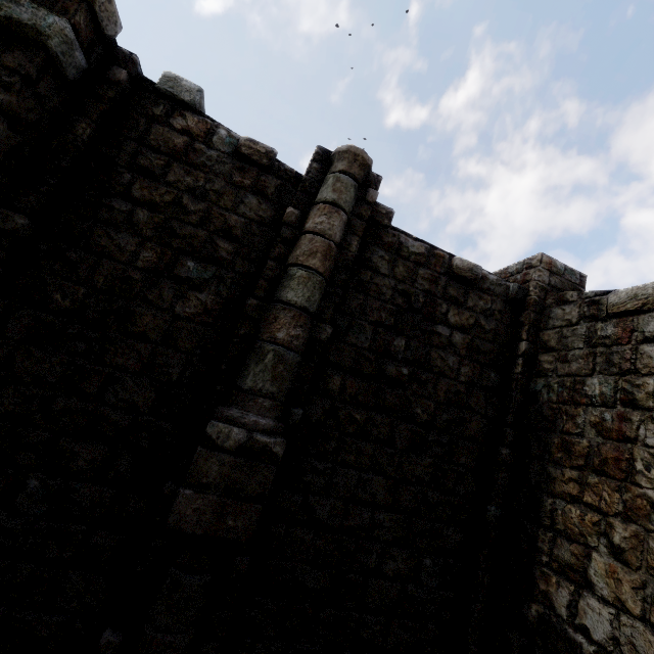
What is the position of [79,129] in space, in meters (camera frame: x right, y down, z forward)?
(-3.46, -2.76, 4.57)

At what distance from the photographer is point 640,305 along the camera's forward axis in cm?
480

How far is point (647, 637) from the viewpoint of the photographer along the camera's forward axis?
3498 mm

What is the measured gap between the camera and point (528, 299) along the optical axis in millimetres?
6551

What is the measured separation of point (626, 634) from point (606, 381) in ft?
9.82

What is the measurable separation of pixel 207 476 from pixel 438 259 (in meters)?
5.34

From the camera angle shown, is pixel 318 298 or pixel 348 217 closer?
pixel 318 298

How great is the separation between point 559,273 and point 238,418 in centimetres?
690

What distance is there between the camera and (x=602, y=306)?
212 inches

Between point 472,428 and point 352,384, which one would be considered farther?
point 472,428

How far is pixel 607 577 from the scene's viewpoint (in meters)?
3.99

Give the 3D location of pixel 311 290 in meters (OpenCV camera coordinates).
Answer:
(-0.23, -0.54, 4.84)

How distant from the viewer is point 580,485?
4637 mm

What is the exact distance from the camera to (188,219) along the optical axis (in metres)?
5.10

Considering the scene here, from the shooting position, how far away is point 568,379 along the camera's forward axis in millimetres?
5422

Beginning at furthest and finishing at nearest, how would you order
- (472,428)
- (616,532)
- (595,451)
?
(472,428) → (595,451) → (616,532)

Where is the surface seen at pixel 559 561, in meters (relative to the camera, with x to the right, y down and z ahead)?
(3.21, 3.24, 4.52)

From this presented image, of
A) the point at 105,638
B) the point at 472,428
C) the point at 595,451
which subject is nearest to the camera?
the point at 105,638

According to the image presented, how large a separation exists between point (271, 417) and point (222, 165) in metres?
4.14

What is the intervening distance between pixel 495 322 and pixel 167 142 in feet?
21.8

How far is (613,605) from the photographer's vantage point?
384 centimetres

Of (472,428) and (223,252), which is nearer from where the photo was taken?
(223,252)

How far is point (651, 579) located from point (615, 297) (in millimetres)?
3749
